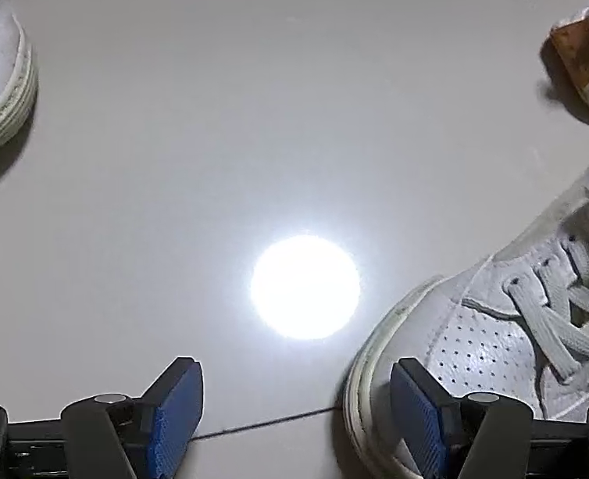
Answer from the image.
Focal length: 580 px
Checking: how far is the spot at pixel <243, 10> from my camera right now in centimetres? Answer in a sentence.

The distance between the camera and the spot at pixel <243, 10> comes out to 26 centimeters.

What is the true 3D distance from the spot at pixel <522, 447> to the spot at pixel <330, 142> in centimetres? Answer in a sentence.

The distance separating the spot at pixel <522, 447> and the spot at pixel <330, 142> is roughly 17 centimeters.

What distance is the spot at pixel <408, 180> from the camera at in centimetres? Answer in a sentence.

The spot at pixel <408, 180> appears at a camera distance of 23 centimeters.

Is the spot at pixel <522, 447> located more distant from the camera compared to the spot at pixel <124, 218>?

no

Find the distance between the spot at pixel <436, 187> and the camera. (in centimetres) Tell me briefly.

The spot at pixel <436, 187> sits 23 centimeters from the camera.

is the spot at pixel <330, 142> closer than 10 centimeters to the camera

no

